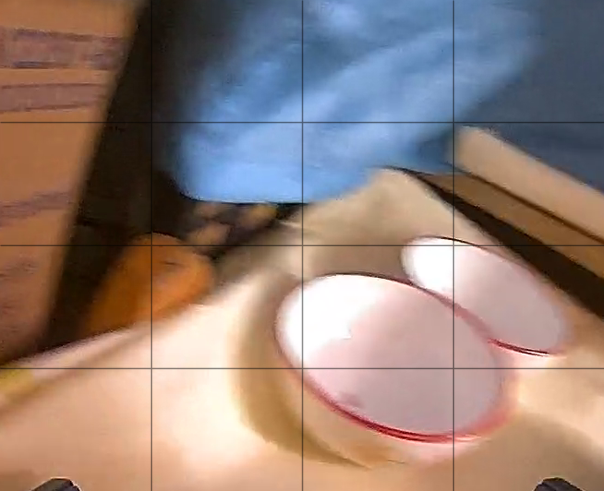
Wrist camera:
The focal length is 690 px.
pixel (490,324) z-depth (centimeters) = 33.2
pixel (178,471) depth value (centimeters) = 18.7
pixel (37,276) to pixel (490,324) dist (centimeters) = 22.2
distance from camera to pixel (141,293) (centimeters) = 21.6
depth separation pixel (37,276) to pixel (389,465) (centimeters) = 4.2
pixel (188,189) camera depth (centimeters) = 24.4
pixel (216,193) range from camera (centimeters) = 25.2
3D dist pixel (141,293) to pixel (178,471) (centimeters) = 5.9
